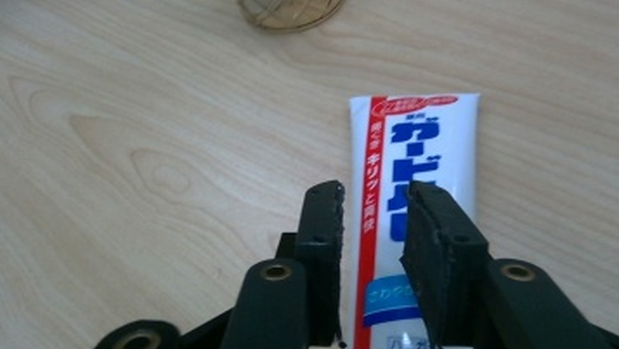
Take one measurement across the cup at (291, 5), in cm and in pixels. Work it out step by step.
True size: about 6.0 cm
Endpoints: (240, 5), (340, 5)
Size in pixels = 340 - 240 = 100 px
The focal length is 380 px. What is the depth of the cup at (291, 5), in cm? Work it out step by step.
Depth = focal length * true size / size in pixels = 380 * 6.0 / 100 = 22.8 cm
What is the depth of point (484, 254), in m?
0.07
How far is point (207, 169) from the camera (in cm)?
19.0
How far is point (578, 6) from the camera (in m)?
0.20
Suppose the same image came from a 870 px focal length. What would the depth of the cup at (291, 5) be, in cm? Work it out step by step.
Depth = focal length * true size / size in pixels = 870 * 6.0 / 100 = 52.2 cm
